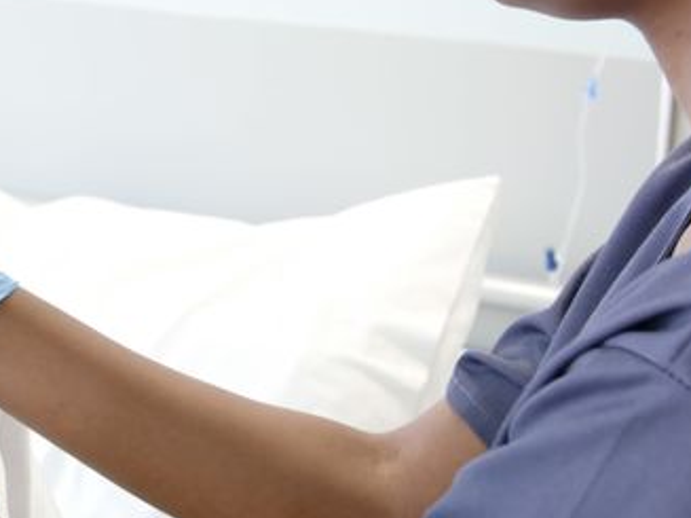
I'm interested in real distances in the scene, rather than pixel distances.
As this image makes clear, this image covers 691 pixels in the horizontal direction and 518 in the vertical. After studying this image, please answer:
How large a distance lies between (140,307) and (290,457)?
694 mm

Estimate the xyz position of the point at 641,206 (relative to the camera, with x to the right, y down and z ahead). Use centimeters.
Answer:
(19, -4, 121)

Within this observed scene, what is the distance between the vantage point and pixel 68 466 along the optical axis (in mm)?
1910

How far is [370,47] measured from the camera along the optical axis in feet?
6.96

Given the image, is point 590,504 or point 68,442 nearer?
point 590,504

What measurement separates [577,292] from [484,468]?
0.33 meters

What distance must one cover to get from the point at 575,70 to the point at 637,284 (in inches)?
44.6

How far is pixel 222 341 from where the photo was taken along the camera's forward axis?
192cm

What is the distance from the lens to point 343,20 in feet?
6.91

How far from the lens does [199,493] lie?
4.08 ft

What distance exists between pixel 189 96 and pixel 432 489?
1015 millimetres

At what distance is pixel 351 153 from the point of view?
7.14 ft

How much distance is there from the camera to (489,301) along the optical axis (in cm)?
215

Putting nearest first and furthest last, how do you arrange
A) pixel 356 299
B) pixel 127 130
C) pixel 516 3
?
pixel 516 3, pixel 356 299, pixel 127 130

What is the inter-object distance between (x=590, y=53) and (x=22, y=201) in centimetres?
75

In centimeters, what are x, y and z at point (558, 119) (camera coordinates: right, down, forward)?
(24, -16, 210)

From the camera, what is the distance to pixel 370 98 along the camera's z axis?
215cm

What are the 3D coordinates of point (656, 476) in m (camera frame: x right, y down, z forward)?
(0.14, 0.10, 0.84)

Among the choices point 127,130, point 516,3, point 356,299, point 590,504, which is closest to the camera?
point 590,504

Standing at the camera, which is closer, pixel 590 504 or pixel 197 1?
pixel 590 504

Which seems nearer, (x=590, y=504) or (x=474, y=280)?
(x=590, y=504)

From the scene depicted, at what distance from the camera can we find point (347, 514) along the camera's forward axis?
4.23ft

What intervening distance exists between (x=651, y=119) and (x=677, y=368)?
125 centimetres
